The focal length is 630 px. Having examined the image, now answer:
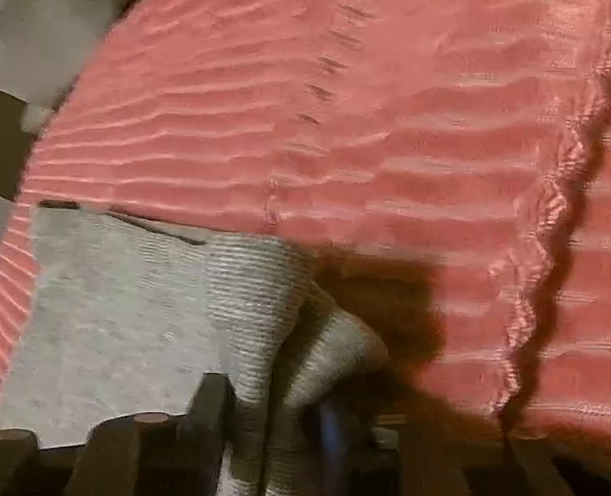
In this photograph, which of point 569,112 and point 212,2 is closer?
point 569,112

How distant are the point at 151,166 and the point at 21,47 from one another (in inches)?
42.31

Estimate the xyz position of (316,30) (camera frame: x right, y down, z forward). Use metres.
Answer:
(0.005, -0.092, 0.261)

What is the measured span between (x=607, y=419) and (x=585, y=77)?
0.085m

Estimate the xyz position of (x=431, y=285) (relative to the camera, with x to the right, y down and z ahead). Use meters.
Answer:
(0.033, 0.010, 0.165)

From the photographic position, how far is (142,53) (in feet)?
1.373

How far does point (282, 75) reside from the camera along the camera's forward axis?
265mm

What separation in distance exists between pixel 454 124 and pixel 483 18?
0.130 feet

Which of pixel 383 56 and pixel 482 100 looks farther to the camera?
pixel 383 56

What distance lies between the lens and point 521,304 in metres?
0.142

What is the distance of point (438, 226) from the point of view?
0.171 metres

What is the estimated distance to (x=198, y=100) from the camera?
1.040 ft

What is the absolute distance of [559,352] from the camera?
0.431ft

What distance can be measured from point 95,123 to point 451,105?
0.315m

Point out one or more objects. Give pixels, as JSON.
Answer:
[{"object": "grey pants", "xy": [257, 329]}]

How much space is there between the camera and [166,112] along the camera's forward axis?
0.340 metres

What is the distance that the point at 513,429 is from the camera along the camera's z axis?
0.436 ft

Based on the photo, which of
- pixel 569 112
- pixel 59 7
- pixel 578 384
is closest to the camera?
pixel 578 384
